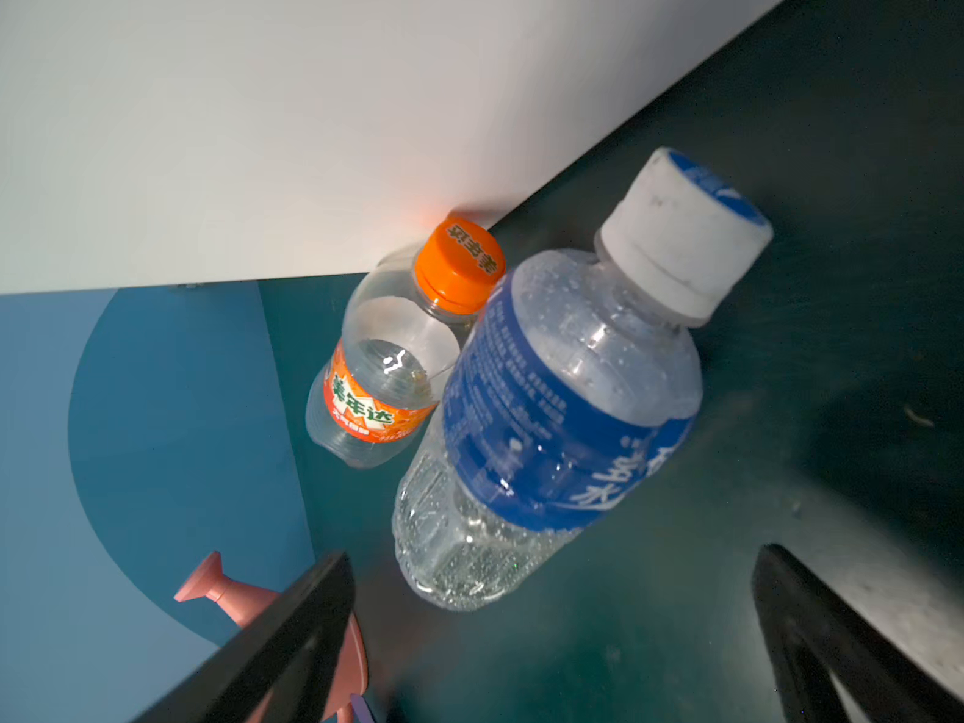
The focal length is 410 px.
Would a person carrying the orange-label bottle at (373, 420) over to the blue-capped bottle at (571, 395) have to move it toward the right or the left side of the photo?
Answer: Right.
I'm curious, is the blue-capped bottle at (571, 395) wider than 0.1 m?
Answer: No.
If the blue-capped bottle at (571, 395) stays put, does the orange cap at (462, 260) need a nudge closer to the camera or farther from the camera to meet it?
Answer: Closer.
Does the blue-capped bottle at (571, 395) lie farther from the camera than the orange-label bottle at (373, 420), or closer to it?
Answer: Closer.
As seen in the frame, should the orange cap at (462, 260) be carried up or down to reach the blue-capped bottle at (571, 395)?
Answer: Down.
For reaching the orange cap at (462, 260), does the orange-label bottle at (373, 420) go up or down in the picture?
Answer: Up.
